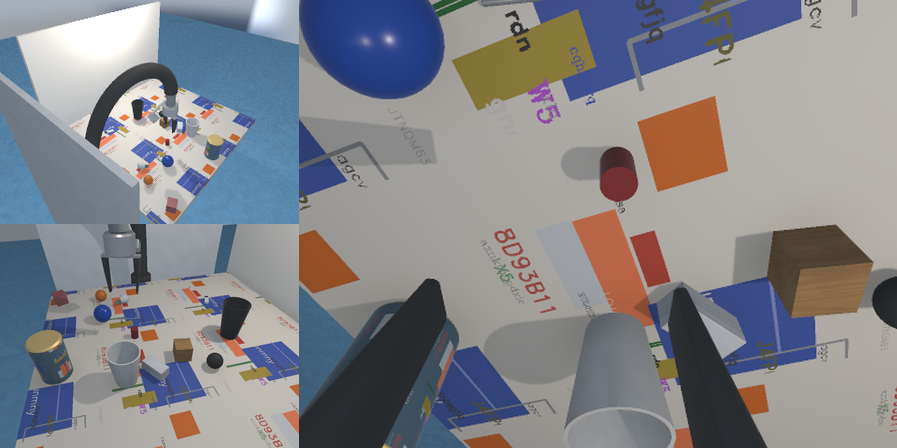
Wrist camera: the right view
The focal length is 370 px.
Find the distance between the cap at [618, 174] and the camera. 20 cm
in the picture how much farther away the block at [712, 317] is than the cup at [617, 385] 4 cm
Tell me the distance from the viewpoint to the spot at [823, 79]. 20 cm
How far is the cube at [818, 271] from where the picture was taken? 22 cm
What distance is there between the ball at [375, 43] and the cube at [818, 271]? 26 cm
What is the Euclidean distance between the spot at [691, 138] and the cap at [618, 174]? 6 cm
